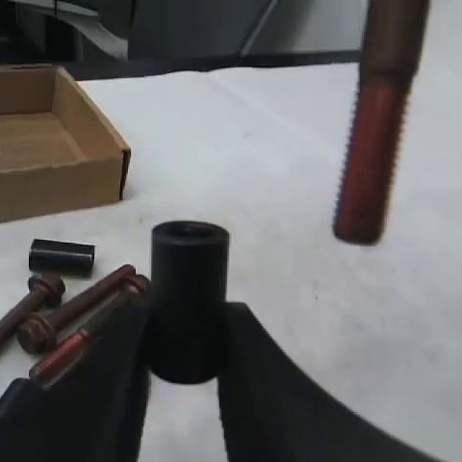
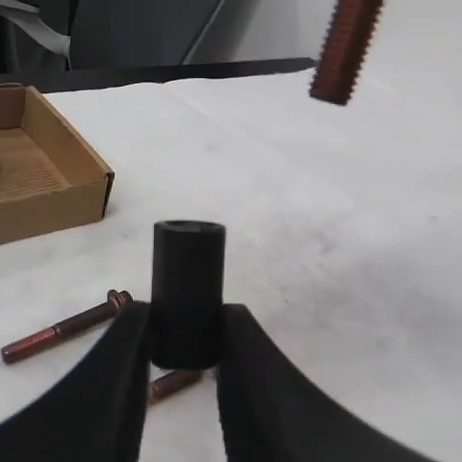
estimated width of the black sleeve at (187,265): 0.017 meters
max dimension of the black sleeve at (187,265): 0.035 meters
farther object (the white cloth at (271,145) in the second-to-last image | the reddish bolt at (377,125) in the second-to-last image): the white cloth
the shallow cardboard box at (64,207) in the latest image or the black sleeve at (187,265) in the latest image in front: the black sleeve
